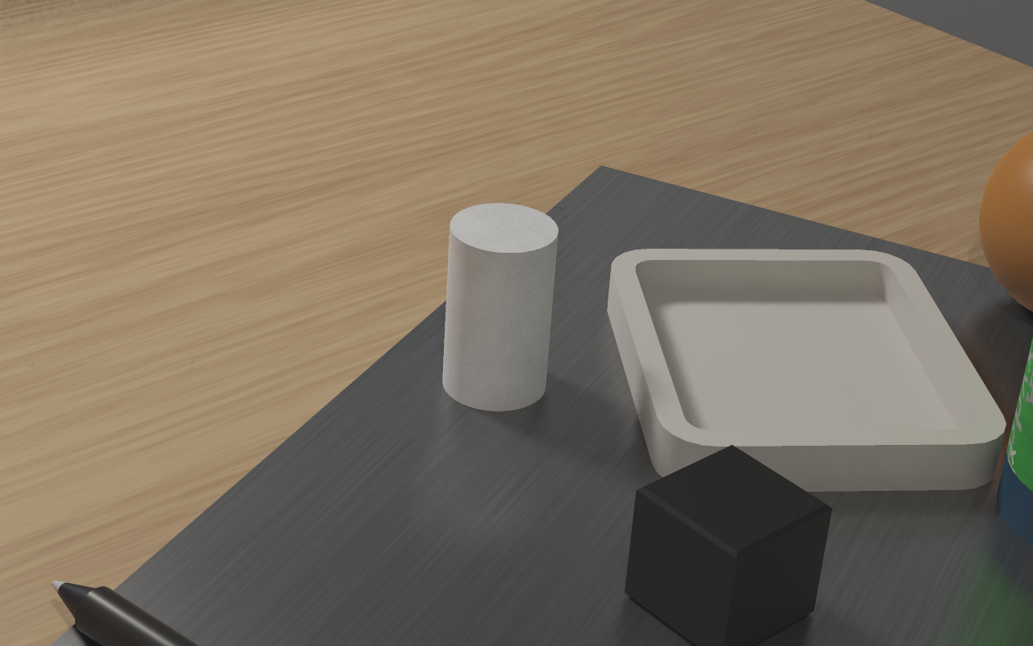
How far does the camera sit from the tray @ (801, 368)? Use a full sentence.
From the lens, the tray @ (801, 368) is about 53.7 centimeters away.
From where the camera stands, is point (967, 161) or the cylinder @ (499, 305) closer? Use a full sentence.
Between point (967, 161) and the cylinder @ (499, 305), the one more in the foreground is the cylinder @ (499, 305).
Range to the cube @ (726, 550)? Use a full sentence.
In camera coordinates, the cube @ (726, 550) has a depth of 41.0 centimeters.
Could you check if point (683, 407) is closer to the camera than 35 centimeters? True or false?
false
